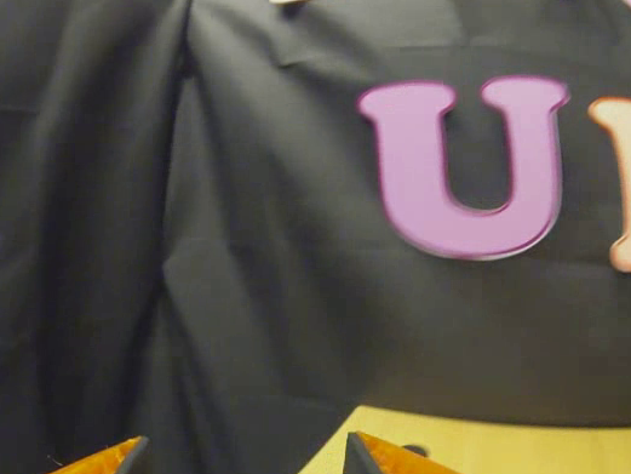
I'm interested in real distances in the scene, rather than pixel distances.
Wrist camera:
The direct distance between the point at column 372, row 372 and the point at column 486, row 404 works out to 22.7 cm.
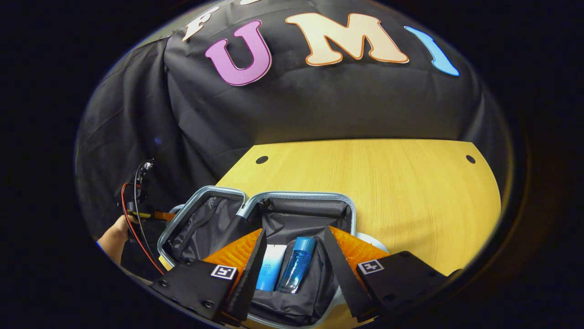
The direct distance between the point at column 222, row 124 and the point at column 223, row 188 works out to 41.6 cm.
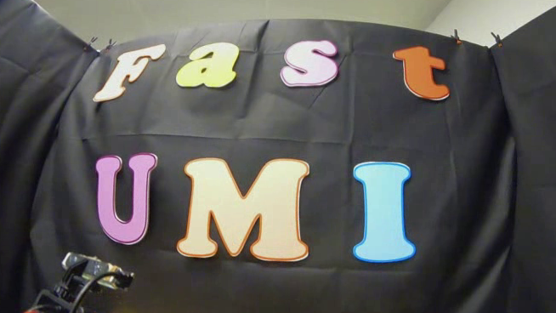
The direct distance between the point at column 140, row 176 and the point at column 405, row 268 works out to 86.5 cm.
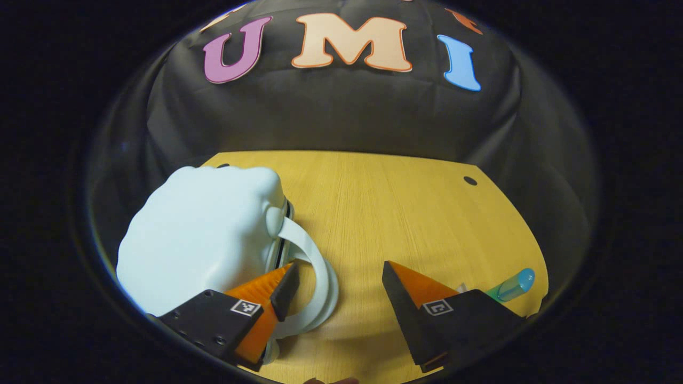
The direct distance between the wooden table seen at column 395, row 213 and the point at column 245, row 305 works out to 34.8 cm.
